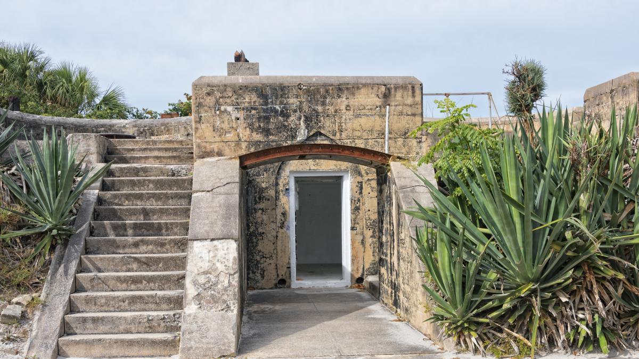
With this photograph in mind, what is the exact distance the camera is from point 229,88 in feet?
24.8

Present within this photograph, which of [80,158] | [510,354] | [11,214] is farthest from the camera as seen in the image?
[80,158]

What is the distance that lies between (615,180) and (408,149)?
9.07ft

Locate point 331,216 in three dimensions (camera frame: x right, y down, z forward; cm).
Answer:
(33, 102, 1648)

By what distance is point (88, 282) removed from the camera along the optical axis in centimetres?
633

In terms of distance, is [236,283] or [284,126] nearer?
[236,283]

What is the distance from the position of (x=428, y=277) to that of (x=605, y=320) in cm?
171

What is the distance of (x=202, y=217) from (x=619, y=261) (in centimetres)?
424

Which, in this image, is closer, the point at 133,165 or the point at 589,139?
the point at 589,139

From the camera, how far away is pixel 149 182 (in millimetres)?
7715

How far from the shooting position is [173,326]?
19.5ft

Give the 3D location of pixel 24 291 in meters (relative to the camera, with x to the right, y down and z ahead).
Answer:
(-3.07, 1.17, 6.26)

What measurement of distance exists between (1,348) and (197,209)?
2.31m

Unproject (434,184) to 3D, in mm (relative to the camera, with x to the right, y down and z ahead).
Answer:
(1393, 58, 7285)

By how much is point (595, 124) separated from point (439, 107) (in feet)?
9.85

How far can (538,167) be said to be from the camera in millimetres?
5957

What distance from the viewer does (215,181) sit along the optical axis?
712 centimetres

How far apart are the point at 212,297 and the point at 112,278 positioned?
119 centimetres

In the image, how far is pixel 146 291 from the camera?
20.7ft

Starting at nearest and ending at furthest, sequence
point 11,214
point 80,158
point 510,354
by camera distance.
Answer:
1. point 510,354
2. point 11,214
3. point 80,158

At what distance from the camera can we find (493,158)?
655 cm

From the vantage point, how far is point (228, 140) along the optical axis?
755cm

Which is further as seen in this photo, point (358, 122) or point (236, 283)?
point (358, 122)
